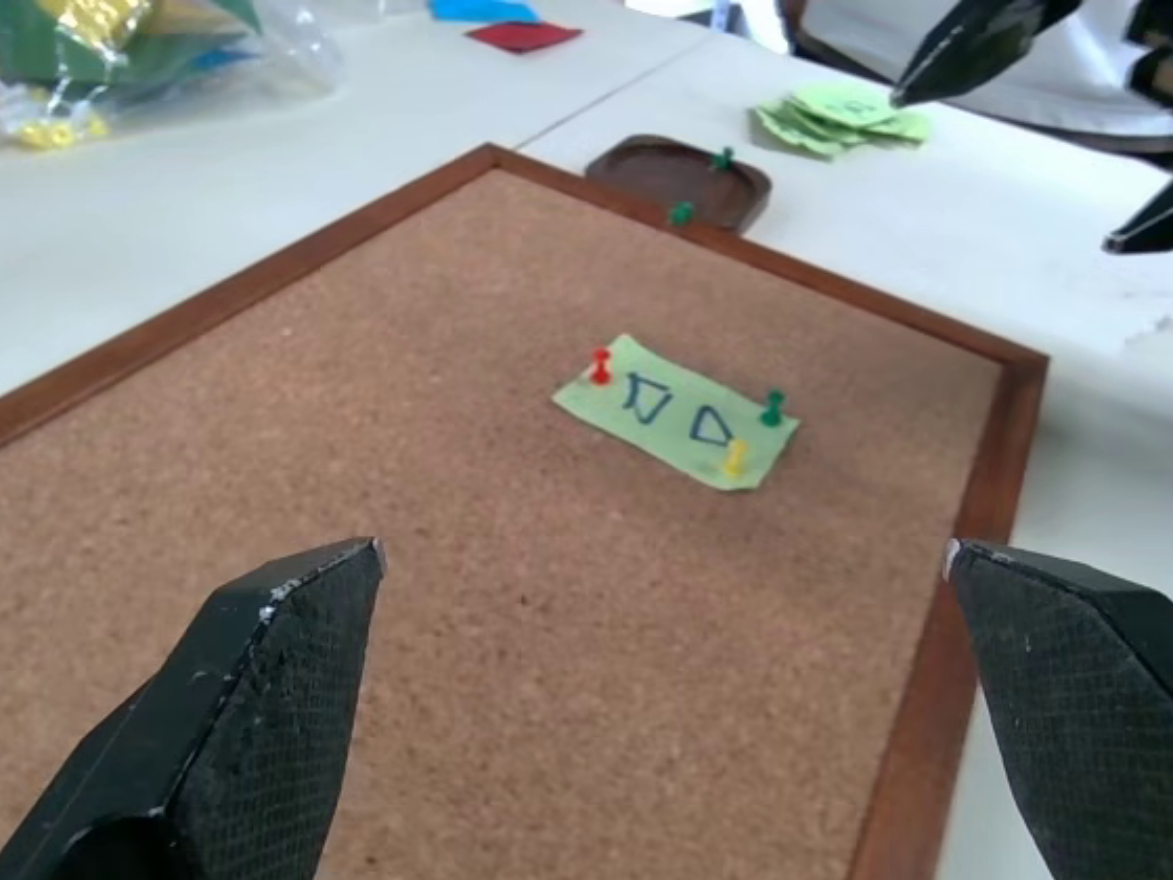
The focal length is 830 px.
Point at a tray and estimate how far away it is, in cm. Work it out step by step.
Pixel: (681, 181)
Edges: (605, 151), (763, 207)
Size in pixels = √((763 - 605)² + (207 - 151)²) = 168 px
True size ≈ 9.0 cm
Depth = focal length · true size / size in pixels = 830 · 9.0 / 168 = 44.5 cm
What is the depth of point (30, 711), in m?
0.185
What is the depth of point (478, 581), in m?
0.229
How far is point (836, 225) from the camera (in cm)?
43.6
